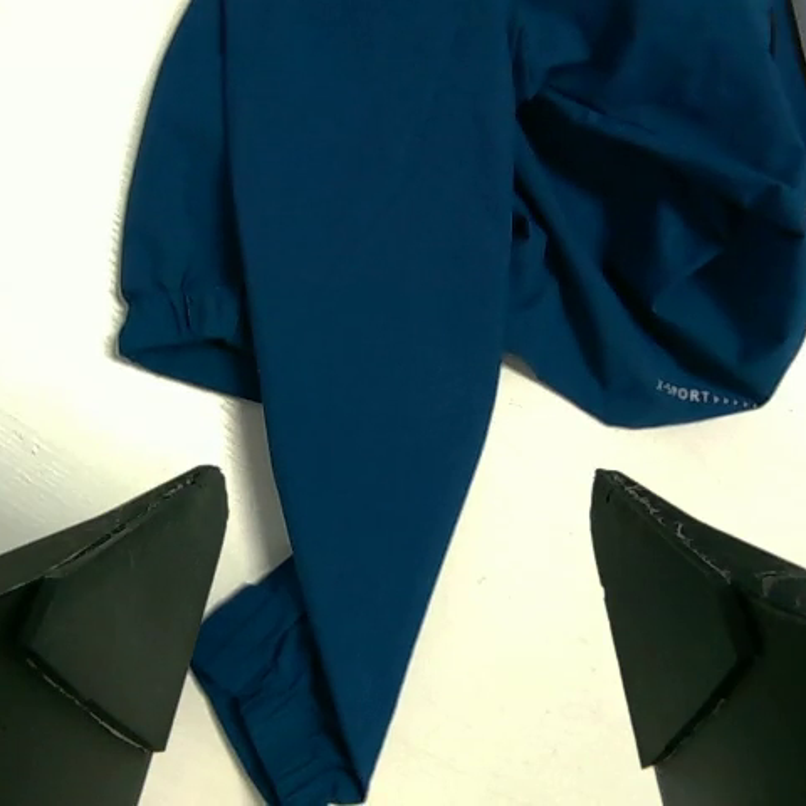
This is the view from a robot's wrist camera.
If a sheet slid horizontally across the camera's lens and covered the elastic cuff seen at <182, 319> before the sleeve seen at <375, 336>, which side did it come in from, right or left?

left

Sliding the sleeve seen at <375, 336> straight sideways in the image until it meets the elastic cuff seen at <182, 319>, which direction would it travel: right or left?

left

